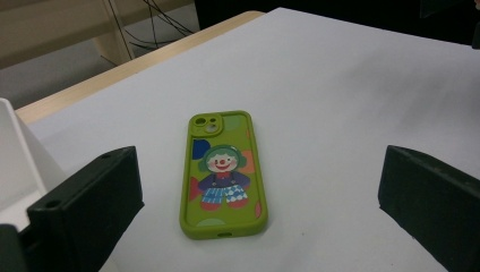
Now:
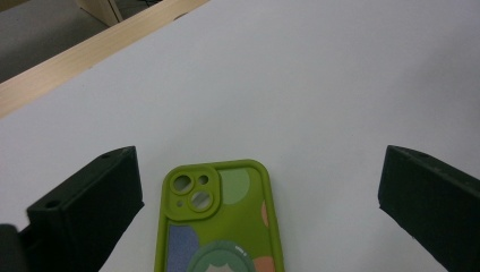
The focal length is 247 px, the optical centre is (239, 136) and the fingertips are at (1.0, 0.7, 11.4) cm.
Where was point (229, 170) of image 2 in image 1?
[228, 116]
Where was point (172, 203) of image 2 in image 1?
[194, 130]
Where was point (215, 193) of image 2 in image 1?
[220, 125]
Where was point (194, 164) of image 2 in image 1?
[207, 113]
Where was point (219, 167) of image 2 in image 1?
[222, 114]
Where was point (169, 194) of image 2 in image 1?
[192, 126]
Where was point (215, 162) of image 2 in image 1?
[220, 112]
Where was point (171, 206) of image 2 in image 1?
[194, 131]
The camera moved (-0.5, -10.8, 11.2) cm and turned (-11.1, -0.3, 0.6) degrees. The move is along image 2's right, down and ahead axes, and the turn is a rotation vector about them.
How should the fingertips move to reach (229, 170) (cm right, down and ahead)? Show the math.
Same point in image 1: (228, 116)
Lens distortion: small
Without the rotation = (228, 116) rotated by (11.1, 0.3, -0.6) degrees = (228, 67)
Parallax in y = 67 - 170 = -103 px
Pixels from centre = 67 - 136 = -69 px
Depth = (focal length * move down - pixels from centre * move ahead) / parallax = (247 * (-10.8) - (-69) * 11.2) / (-103) = (-2667.6 - (-772.8)) / (-103) = -1894.8 / (-103) = 18.4 cm
Right of the camera = (x - centre x) * depth / focal length = (229 - 239) * 18.4 / 247 = -0.7 cm
Down from the camera = (y - centre y) * depth / focal length = (170 - 136) * 18.4 / 247 = 2.5 cm
From the fingertips = (right, down, depth) - fingertips = (-0.7, 2.5, 18.4) - (1.0, 0.7, 11.4) = (-1.7, 1.8, 7.0) cm
Between the fingers? no
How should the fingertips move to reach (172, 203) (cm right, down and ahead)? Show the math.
Same point in image 1: (194, 130)
Lens distortion: small
Without the rotation = (194, 130) rotated by (11.1, 0.3, -0.6) degrees = (194, 82)
Parallax in y = 82 - 203 = -121 px
Pixels from centre = 82 - 136 = -54 px
Depth = (focal length * move down - pixels from centre * move ahead) / parallax = (247 * (-10.8) - (-54) * 11.2) / (-121) = (-2667.6 - (-604.8)) / (-121) = -2062.8 / (-121) = 17.0 cm
Right of the camera = (x - centre x) * depth / focal length = (172 - 239) * 17.0 / 247 = -4.6 cm
Down from the camera = (y - centre y) * depth / focal length = (203 - 136) * 17.0 / 247 = 4.6 cm
From the fingertips = (right, down, depth) - fingertips = (-4.6, 4.6, 17.0) - (1.0, 0.7, 11.4) = (-5.6, 3.9, 5.6) cm
Between the fingers? no
